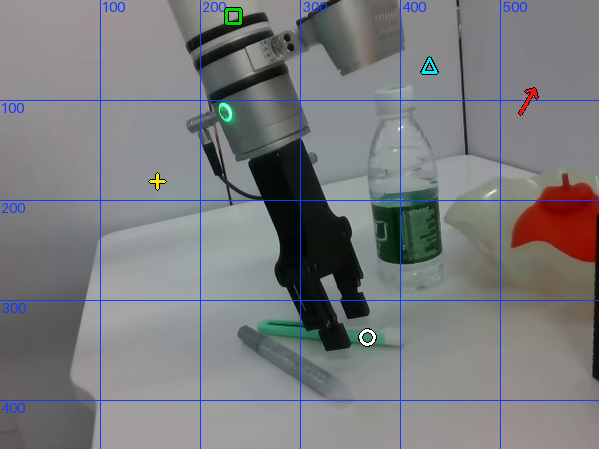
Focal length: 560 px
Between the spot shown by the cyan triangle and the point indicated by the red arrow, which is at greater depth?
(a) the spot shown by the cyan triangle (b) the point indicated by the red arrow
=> (a)
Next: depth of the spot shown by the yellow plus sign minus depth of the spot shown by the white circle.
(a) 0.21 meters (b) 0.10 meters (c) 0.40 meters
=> (c)
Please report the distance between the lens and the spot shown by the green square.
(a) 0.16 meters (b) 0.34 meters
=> (b)
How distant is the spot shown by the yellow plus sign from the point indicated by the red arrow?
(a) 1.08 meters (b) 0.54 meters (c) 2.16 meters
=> (b)
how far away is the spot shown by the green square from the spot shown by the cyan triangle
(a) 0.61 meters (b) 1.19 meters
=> (a)
